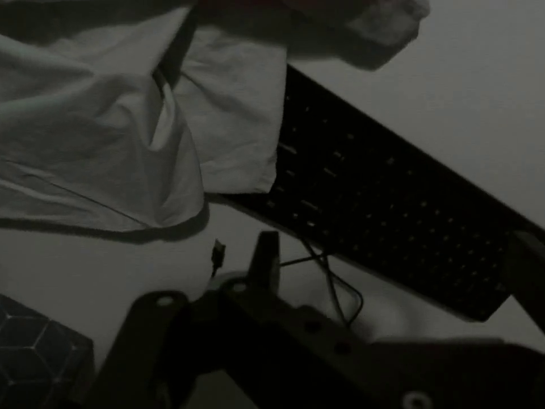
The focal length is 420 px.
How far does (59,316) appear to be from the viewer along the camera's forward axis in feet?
1.662

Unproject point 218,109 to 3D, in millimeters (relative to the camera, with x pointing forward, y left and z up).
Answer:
(359, 45, 80)

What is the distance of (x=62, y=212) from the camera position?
38.8 cm

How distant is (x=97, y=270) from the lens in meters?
0.473

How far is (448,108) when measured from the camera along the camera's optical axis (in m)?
0.375

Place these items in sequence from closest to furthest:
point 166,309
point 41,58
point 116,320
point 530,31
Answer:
1. point 166,309
2. point 41,58
3. point 530,31
4. point 116,320

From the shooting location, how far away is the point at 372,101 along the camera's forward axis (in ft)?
1.223

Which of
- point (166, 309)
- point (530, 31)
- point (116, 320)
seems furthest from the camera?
point (116, 320)

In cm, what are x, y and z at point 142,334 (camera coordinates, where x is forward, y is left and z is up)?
(9.8, 2.9, -3.0)

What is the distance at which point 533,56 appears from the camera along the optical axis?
347 mm

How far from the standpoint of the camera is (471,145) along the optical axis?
392mm

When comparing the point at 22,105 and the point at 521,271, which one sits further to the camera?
the point at 22,105

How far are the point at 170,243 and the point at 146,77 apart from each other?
0.204 m

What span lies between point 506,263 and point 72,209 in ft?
1.158

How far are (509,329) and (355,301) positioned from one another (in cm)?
21.6

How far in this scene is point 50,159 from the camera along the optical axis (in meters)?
0.335

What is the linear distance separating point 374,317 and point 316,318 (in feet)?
1.455

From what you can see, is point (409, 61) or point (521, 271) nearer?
point (521, 271)

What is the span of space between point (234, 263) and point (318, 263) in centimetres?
9.4

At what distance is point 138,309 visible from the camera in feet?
0.353

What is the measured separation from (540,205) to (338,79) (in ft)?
0.864

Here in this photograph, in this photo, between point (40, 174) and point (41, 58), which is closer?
point (41, 58)

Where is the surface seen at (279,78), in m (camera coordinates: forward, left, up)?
(0.346, -0.006, 0.105)
